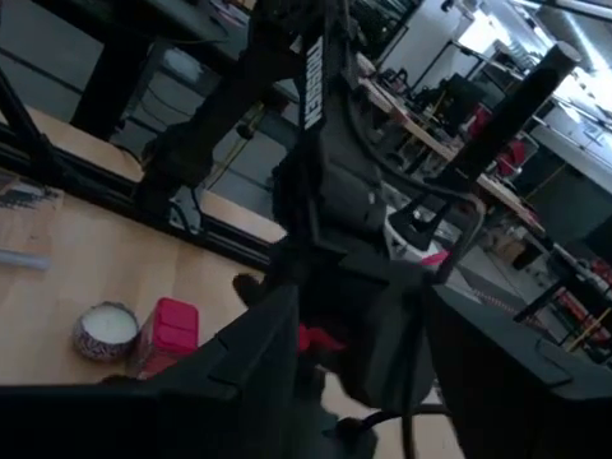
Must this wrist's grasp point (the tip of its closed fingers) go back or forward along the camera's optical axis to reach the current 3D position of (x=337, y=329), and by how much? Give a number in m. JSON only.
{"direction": "forward", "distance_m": 0.110}

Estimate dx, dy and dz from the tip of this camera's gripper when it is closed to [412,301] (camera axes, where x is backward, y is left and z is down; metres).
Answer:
(-0.109, -0.041, 0.019)

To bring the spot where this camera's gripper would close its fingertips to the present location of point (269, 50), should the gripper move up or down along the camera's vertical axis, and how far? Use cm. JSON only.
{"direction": "up", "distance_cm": 21.8}

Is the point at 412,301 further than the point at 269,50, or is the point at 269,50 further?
the point at 269,50

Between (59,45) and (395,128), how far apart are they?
2.254m

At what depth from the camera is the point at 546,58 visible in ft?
4.973

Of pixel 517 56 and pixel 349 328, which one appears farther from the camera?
pixel 517 56

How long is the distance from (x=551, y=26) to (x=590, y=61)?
59.5 cm

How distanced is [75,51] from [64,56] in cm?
18.3

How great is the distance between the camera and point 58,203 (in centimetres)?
58.4

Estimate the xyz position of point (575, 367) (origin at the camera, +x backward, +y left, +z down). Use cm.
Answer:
(-6.2, -4.2, 2.1)

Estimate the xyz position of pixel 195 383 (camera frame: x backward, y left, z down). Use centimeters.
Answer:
(-5.8, 1.5, 2.2)

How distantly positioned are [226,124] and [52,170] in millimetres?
260

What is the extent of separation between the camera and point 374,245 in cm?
28.2

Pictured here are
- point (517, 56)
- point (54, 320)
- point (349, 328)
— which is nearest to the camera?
point (349, 328)

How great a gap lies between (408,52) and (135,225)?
16.589ft

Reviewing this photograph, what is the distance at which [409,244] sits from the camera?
188.1cm

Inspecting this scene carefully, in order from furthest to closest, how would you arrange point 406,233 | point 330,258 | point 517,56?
point 517,56, point 406,233, point 330,258

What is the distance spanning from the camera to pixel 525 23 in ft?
15.313

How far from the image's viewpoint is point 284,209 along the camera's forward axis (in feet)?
0.893

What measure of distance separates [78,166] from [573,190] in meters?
5.604

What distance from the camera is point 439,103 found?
3.533 m

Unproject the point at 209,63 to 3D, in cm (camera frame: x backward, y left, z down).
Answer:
(-97.3, 22.3, -38.7)

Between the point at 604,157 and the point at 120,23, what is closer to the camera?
the point at 120,23

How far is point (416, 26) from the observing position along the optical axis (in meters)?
4.876

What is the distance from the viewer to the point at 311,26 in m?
0.365

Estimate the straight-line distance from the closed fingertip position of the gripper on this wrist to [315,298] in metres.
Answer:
0.126
